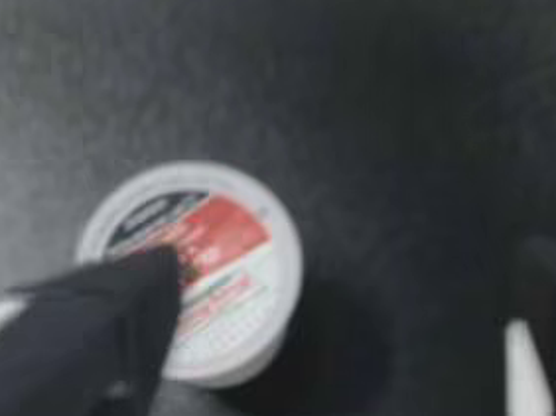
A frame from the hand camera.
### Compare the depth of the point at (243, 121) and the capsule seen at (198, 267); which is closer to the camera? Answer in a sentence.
Pretty sure it's the capsule seen at (198, 267).

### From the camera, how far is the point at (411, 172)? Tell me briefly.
Around 324 mm.

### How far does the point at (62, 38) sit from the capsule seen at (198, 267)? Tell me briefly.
approx 94 mm

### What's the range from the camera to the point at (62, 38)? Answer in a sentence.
It's roughly 347 mm from the lens.

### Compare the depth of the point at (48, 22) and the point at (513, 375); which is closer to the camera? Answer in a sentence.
The point at (513, 375) is nearer.

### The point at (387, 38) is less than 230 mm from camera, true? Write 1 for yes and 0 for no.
0

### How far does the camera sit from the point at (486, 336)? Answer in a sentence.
I'd say 307 mm.

